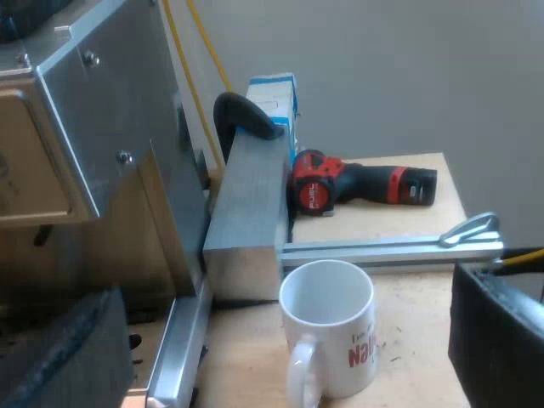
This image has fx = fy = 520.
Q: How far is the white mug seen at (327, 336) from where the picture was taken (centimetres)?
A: The white mug seen at (327, 336) sits about 41.4 cm away.
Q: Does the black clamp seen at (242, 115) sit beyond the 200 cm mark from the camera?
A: no
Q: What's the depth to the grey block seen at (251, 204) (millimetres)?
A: Maybe 601 mm.
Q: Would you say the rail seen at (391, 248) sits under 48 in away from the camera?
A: yes
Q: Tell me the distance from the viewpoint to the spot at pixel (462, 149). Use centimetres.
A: It's about 140.0 cm away.
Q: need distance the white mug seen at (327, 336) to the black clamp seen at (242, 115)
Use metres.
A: They're about 0.445 m apart.
